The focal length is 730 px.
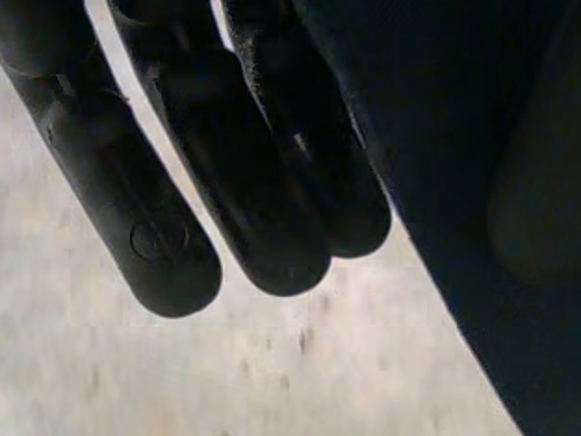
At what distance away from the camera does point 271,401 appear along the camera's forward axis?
59.2 cm

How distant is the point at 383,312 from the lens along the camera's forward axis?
610 millimetres

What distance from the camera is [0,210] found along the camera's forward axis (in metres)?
0.826

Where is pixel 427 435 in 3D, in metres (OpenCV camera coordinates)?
(0.104, 0.165, 0.535)

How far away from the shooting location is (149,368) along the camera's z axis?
2.123ft

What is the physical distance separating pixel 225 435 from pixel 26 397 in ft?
0.659

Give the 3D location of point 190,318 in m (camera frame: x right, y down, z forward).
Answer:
(-0.090, 0.091, 0.666)

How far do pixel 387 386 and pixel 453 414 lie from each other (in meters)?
0.059

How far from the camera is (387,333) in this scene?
598mm

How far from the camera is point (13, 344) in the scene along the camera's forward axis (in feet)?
2.325

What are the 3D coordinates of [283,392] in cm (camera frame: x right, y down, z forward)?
(-0.6, 14.4, 59.4)

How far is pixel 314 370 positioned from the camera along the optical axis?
0.597 metres

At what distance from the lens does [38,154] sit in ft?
2.830

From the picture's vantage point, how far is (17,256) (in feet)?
2.544
